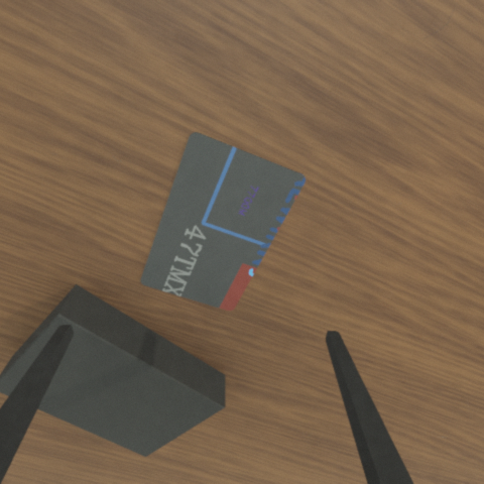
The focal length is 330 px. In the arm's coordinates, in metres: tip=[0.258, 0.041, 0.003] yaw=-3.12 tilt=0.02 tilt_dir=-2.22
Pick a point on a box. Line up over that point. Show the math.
Box: pixel (119, 376)
Spot straight below the gripper: (204, 261)
Offset right in the picture ≈ -0.047 m
Offset up in the picture ≈ -0.061 m
Picture right, in the arm's axes = (cos(yaw), sin(yaw)) = (cos(-3.12), sin(-3.12)) = (-1.000, -0.022)
Picture up, in the arm's axes = (-sin(yaw), cos(yaw)) = (0.022, -1.000)
Move = offset right × picture right + offset up × picture up = -0.047 × (-1.000, -0.022) + (-0.061) × (0.022, -1.000) = (0.046, 0.062) m
Goal = tip + move = (0.258, 0.041) + (0.046, 0.062) = (0.304, 0.103) m
Length of the move = √(0.046² + 0.062²) = 0.077 m
Lined up before the move (within 0.02 m)? 0.077 ≥ 0.02, so no
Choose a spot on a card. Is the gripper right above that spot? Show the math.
Card: pixel (218, 222)
Spot straight below the gripper: (204, 261)
Offset right in the picture ≈ 0.006 m
Offset up in the picture ≈ 0.023 m
Picture right, in the arm's axes = (cos(yaw), sin(yaw)) = (cos(-3.12), sin(-3.12)) = (-1.000, -0.022)
Picture up, in the arm's axes = (-sin(yaw), cos(yaw)) = (0.022, -1.000)
Move = offset right × picture right + offset up × picture up = 0.006 × (-1.000, -0.022) + 0.023 × (0.022, -1.000) = (-0.005, -0.023) m
Goal = tip + move = (0.258, 0.041) + (-0.005, -0.023) = (0.253, 0.018) m
Length of the move = √((-0.005)² + (-0.023)²) = 0.024 m
Lined up (within 0.02 m)? 0.024 ≥ 0.02, so no
